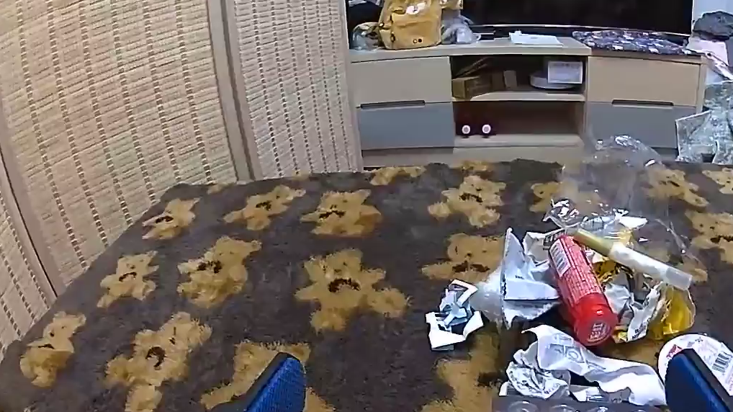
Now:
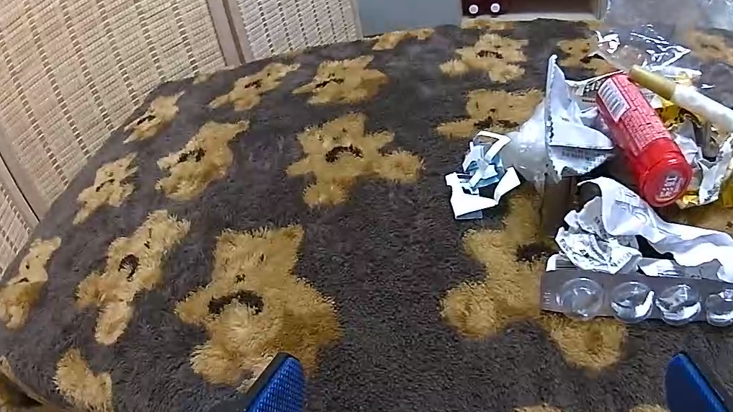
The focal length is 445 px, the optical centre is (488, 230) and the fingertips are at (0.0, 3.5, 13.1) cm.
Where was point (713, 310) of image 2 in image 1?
out of view
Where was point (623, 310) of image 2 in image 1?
out of view
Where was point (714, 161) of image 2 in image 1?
[643, 304]
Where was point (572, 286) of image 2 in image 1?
[516, 407]
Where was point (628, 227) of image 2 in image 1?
[560, 364]
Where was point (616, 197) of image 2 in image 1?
[551, 341]
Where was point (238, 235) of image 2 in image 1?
[255, 346]
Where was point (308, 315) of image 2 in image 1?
out of view
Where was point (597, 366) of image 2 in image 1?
out of view
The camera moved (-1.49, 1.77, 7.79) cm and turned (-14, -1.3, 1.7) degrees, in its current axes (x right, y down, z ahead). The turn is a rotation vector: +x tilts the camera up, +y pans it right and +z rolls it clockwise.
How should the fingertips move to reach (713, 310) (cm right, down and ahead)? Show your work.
Match in image 1: out of view, so can't triangulate
Estimated depth ≈ 20.6 cm
Right of the camera ≈ 11.6 cm
Down from the camera ≈ 4.1 cm
Offset = (right, down, depth) - fingertips = (11.6, 4.1, 20.6) - (0.0, 3.5, 13.1) = (11.6, 0.6, 7.5) cm
Between the fingers? no
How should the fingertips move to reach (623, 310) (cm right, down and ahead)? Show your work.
Match in image 1: out of view, so can't triangulate
Estimated depth ≈ 21.6 cm
Right of the camera ≈ 6.9 cm
Down from the camera ≈ 4.1 cm
Offset = (right, down, depth) - fingertips = (6.9, 4.1, 21.6) - (0.0, 3.5, 13.1) = (6.9, 0.6, 8.5) cm
Between the fingers? no
